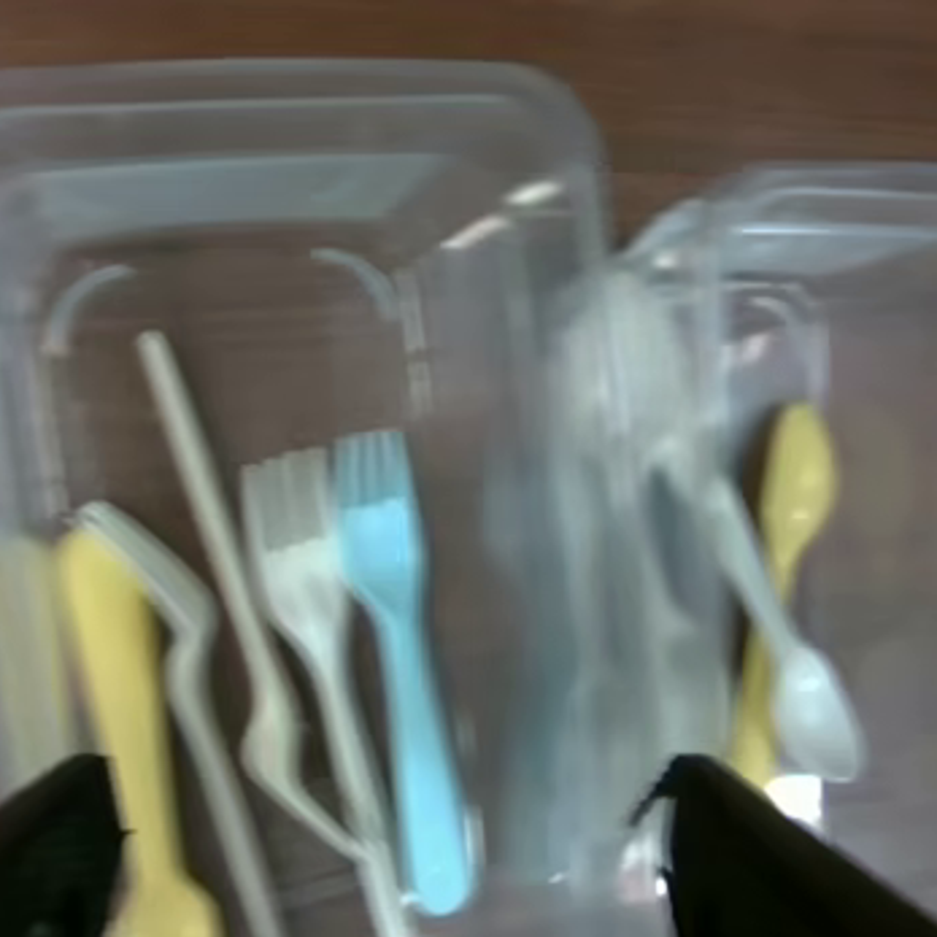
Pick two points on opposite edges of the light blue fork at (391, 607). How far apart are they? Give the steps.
Actual size ≈ 16.0 cm
Edges: (364, 436), (440, 914)
Size in the image = √((440 − 364)² + (914 − 436)²) = 484 px
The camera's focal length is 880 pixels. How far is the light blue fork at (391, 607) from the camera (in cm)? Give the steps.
Depth = focal length × actual size / size in the image = 880 × 16.0 / 484 = 29.1 cm
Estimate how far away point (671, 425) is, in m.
0.292
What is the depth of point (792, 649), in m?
0.305
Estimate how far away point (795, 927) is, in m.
0.066
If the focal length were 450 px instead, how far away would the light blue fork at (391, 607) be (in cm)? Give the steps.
Depth = focal length × actual size / size in the image = 450 × 16.0 / 484 = 14.9 cm
